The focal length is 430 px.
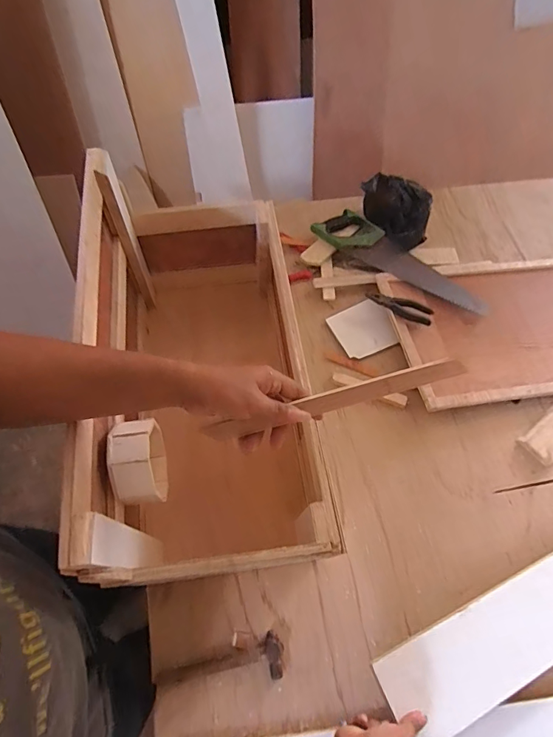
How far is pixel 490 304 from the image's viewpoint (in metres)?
0.94

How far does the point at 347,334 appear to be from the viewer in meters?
0.92

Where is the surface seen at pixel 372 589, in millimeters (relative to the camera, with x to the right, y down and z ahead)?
(161, 370, 714)

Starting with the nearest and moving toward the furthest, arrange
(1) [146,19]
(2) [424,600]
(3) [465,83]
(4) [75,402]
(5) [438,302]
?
1. (4) [75,402]
2. (2) [424,600]
3. (5) [438,302]
4. (1) [146,19]
5. (3) [465,83]

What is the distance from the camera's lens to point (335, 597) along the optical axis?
706mm

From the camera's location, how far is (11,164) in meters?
1.19

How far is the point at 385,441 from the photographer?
821 mm

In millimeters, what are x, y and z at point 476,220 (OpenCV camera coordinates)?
(501, -372, 1069)

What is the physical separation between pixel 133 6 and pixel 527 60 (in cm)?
140.8

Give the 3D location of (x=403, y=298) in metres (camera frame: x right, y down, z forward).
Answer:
(0.275, -0.150, 0.923)

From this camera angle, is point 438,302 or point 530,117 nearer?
point 438,302

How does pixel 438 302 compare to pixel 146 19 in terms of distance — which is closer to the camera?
pixel 438 302

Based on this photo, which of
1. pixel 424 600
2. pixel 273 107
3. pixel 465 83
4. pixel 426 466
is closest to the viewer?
pixel 424 600

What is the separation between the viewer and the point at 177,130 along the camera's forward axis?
1396mm

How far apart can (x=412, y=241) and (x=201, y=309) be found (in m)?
0.52

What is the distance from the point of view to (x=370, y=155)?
1.43 m

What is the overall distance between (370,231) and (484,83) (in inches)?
47.24

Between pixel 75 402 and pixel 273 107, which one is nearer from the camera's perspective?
pixel 75 402

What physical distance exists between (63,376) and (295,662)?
56.8 centimetres

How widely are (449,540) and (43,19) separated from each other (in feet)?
5.42

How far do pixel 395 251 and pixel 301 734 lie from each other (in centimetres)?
91.2

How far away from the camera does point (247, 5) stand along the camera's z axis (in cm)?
137.1

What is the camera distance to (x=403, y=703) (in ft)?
1.86
